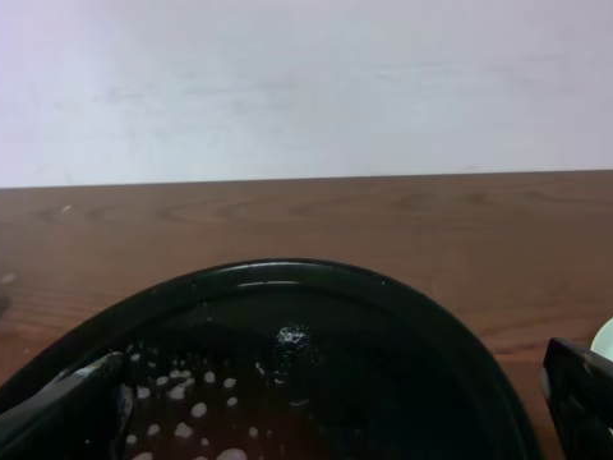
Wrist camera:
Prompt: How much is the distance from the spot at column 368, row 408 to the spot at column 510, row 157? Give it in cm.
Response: 43.9

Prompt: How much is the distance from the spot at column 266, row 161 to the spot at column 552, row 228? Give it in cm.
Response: 39.3

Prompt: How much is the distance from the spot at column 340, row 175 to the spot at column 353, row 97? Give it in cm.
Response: 11.6

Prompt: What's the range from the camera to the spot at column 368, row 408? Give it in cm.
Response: 27.4

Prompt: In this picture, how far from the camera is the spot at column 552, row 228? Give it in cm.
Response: 44.4

